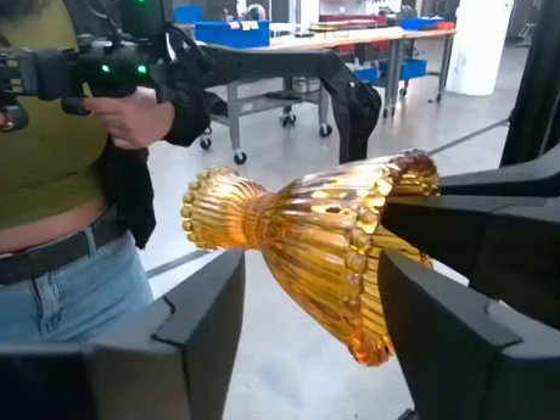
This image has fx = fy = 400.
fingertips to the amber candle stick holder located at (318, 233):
1.0 cm
